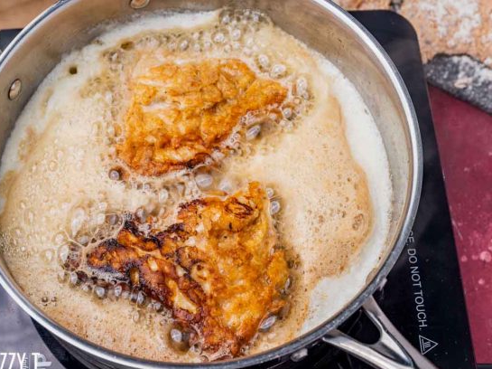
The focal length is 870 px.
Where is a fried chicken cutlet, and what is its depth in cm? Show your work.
Location: (207, 267)
Edges: (89, 250), (286, 279)
Apparent span = sqrt((286 - 89)**2 + (279 - 250)**2) = 199 px
True span ~ 13.8 cm
Distance = focal length * true span / apparent span = 870 * 13.8 / 199 = 60.3 cm
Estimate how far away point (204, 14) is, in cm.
69.4
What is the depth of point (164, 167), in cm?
64.2
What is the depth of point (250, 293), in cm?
59.7
